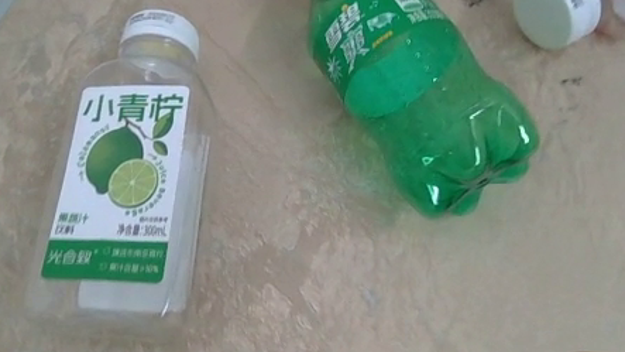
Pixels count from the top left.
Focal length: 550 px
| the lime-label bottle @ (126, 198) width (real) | 2.5 in |
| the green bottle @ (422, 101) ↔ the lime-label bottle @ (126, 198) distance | 5.1 in |
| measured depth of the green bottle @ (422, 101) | 8.9 in |
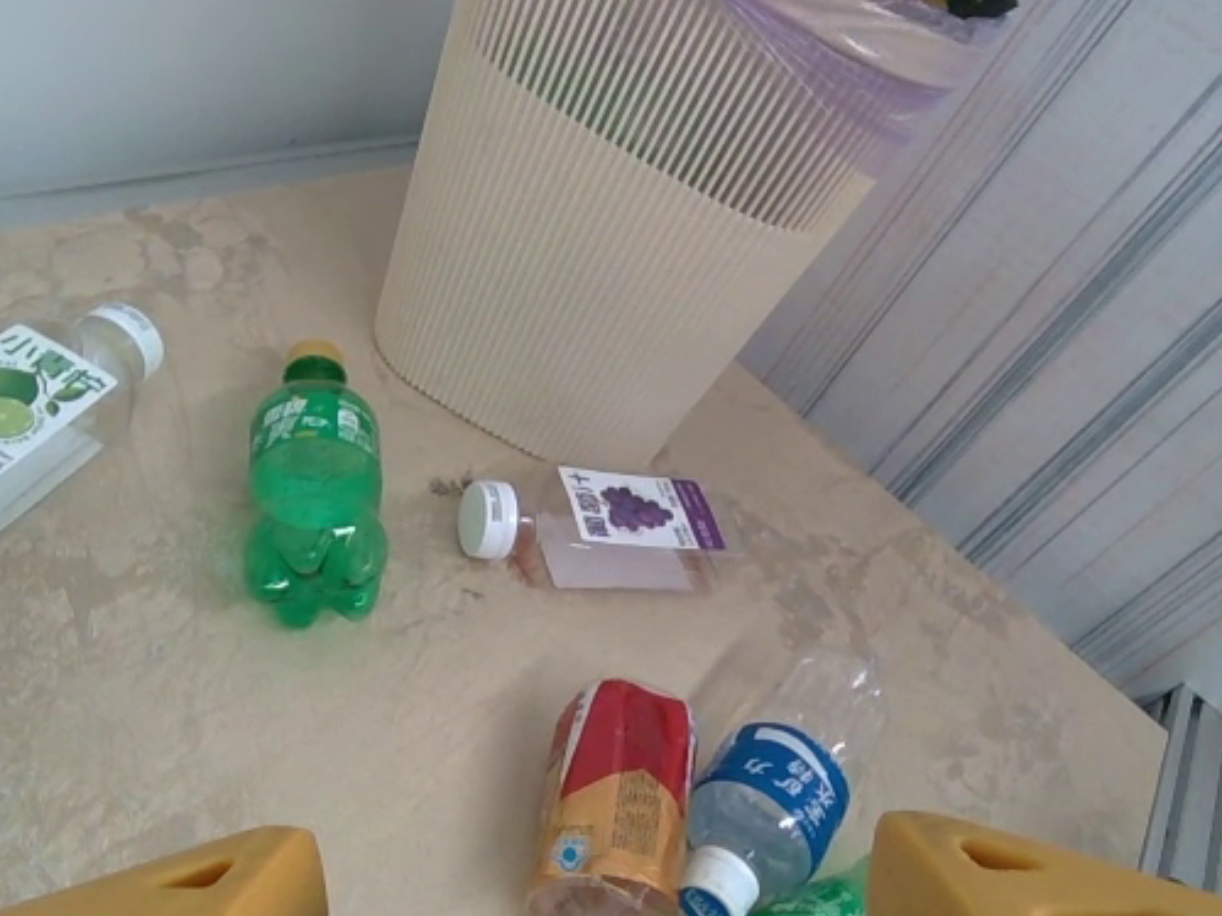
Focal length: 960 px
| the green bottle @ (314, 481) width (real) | 2.3 in |
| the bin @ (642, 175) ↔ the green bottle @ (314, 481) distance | 8.1 in |
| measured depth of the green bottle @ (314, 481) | 16.6 in |
